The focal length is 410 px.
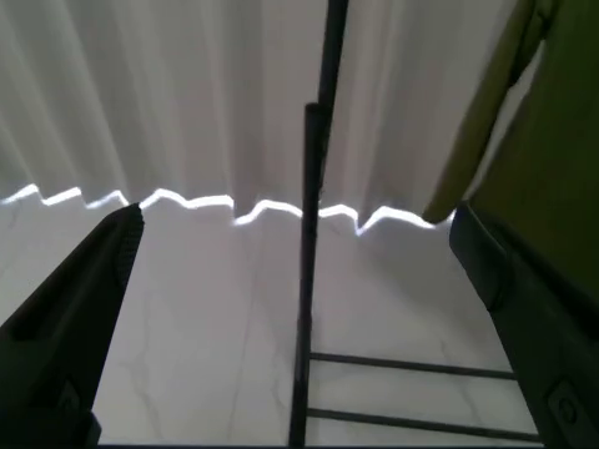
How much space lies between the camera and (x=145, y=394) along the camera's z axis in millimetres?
945

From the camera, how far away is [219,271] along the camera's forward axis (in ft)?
4.058

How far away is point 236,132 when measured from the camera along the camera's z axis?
121.1 cm

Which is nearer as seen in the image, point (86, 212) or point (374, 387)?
point (374, 387)

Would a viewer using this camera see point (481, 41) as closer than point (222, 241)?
Yes

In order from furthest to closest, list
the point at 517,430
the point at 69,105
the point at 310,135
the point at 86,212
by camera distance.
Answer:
1. the point at 86,212
2. the point at 69,105
3. the point at 517,430
4. the point at 310,135

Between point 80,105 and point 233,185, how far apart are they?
52.6 cm

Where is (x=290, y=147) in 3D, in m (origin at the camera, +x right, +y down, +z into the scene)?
(-0.033, -0.241, 1.275)

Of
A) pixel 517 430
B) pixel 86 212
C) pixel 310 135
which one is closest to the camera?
pixel 310 135

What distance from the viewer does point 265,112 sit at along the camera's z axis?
119.8 cm

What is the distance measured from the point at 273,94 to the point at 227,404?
2.738 ft

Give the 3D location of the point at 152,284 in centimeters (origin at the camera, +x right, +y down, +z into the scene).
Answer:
(-44.2, 18.2, 118.0)

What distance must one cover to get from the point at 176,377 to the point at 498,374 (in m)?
0.796

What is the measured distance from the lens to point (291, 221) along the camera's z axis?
4.638 ft

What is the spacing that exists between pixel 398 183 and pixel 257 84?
54.5 cm

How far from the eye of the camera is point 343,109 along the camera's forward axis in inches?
45.35

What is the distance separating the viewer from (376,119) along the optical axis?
1.155 metres

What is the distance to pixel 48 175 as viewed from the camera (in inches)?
52.73

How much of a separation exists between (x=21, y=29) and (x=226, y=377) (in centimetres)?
104.4

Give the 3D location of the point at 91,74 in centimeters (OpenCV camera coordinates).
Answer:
(-57.3, -41.6, 106.4)

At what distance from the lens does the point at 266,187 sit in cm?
140.0

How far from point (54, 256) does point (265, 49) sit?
906 mm
